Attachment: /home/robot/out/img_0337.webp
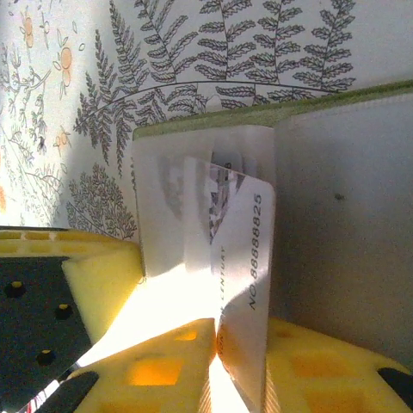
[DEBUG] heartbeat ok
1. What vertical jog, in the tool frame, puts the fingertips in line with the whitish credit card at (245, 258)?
28 millimetres up.
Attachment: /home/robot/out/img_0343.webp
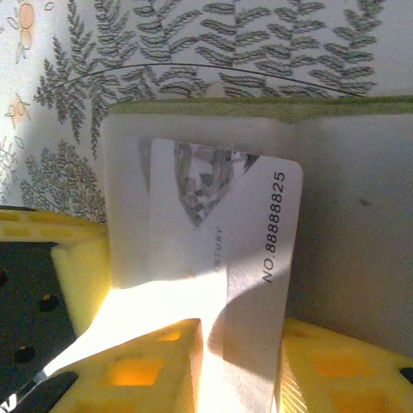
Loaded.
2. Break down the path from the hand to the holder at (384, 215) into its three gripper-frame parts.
35 millimetres right, 36 millimetres up, 1 millimetre forward.
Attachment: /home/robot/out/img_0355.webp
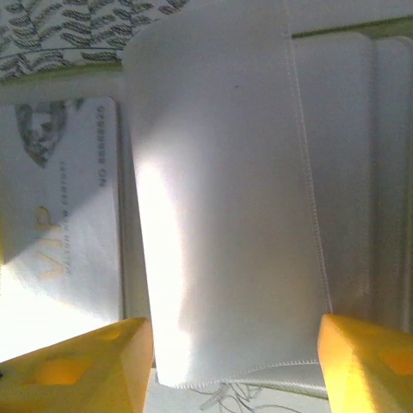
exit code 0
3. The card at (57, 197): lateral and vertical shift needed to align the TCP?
61 millimetres left, 26 millimetres up.
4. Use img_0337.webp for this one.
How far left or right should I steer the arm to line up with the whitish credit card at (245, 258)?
2 millimetres right.
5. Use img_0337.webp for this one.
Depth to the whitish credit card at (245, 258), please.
78 millimetres.
